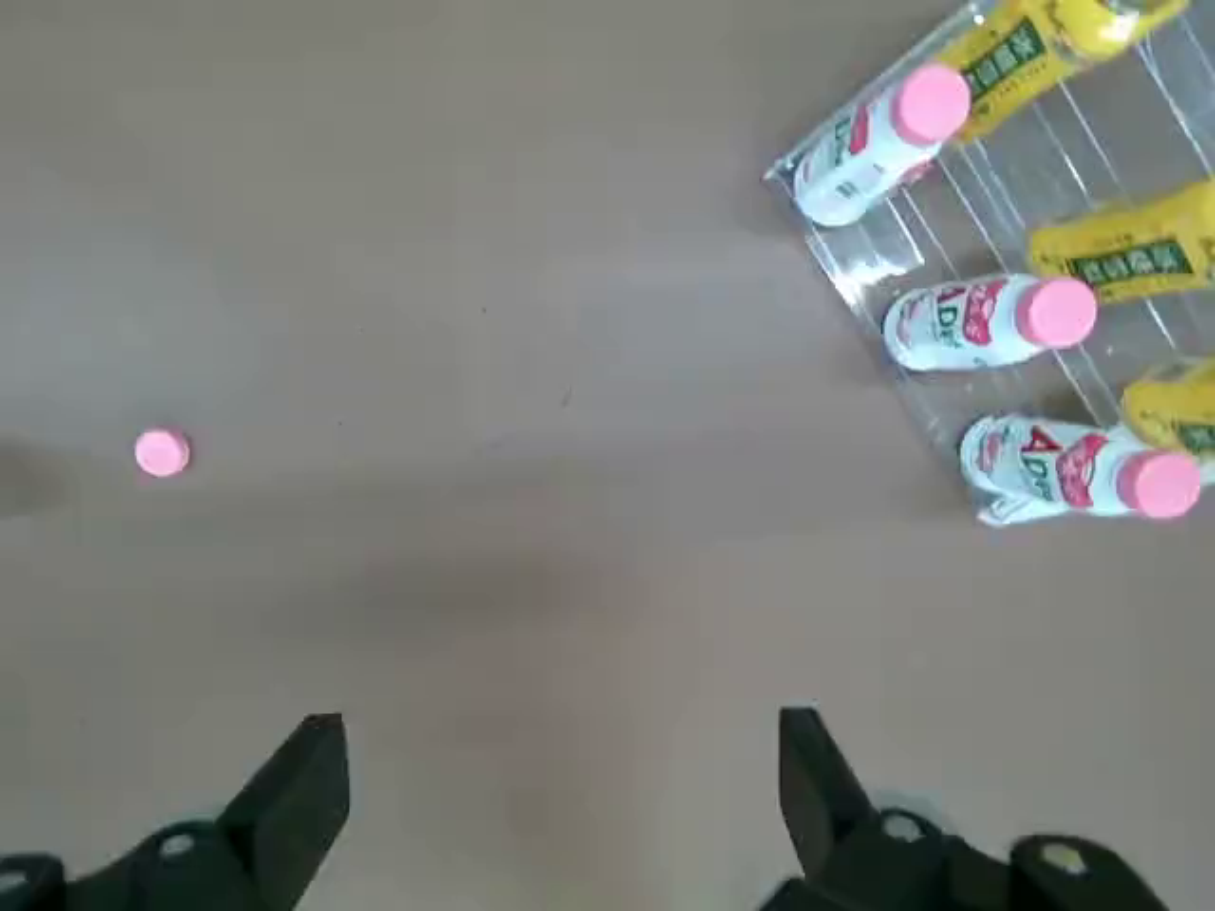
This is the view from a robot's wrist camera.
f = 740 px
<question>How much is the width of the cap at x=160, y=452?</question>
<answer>4.9 cm</answer>
